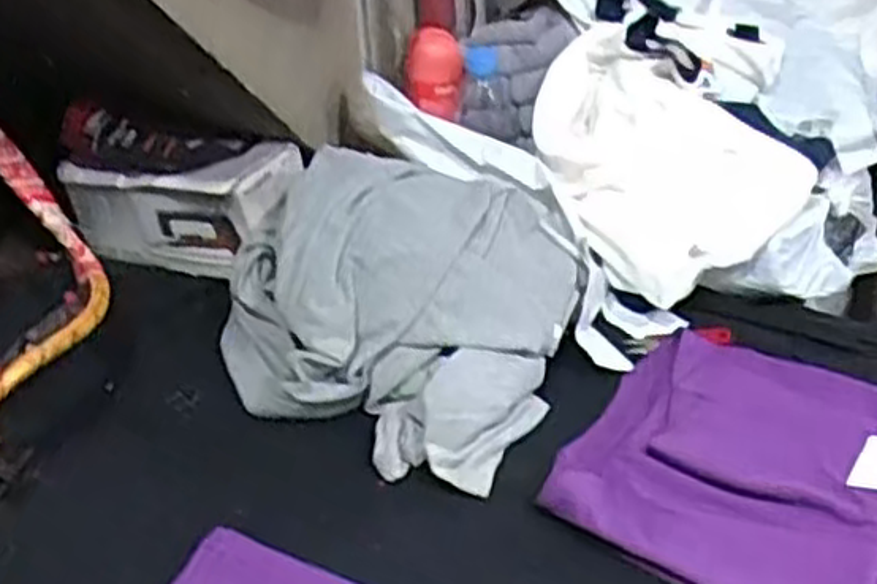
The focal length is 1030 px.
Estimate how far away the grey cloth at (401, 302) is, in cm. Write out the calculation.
Edge pixels: (233, 266), (555, 352)
Actual size ≈ 30.8 cm
Size in pixels = √((555 − 233)² + (352 − 266)²) = 333 px
Distance from the camera = focal length × actual size ÷ size in pixels = 1030 × 30.8 ÷ 333 = 95.3 cm
